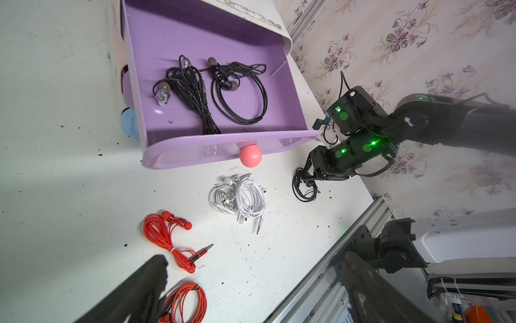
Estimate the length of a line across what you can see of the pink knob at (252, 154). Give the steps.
True size ≈ 2.3 cm
Endpoints: (240, 159), (261, 152)
Apparent size = √((261 − 240)² + (159 − 152)²) = 22 px
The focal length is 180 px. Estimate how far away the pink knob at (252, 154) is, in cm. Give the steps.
Distance from the camera = focal length × true size ÷ apparent size = 180 × 2.3 ÷ 22 = 18.8 cm
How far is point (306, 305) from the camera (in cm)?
34.4
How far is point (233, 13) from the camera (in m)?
0.18
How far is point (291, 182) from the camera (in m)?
0.46
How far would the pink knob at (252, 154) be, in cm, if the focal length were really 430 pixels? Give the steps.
Distance from the camera = focal length × true size ÷ apparent size = 430 × 2.3 ÷ 22 = 45.0 cm
